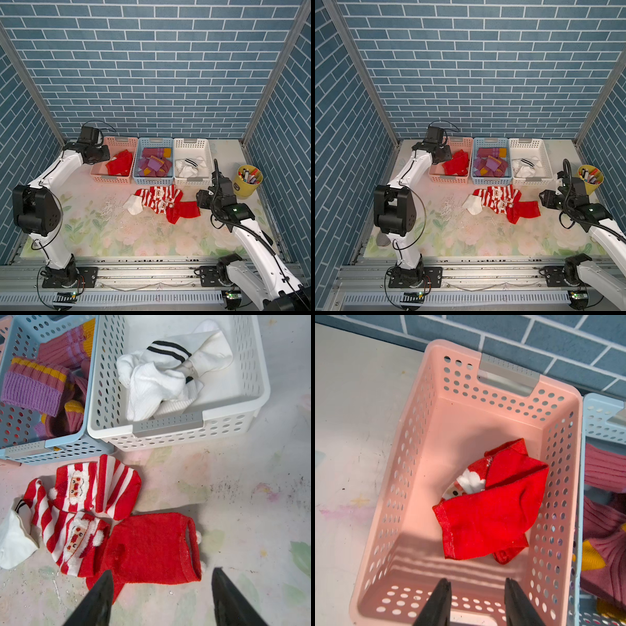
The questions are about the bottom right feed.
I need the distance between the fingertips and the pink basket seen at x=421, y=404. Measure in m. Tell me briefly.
Around 0.205 m, I'd say.
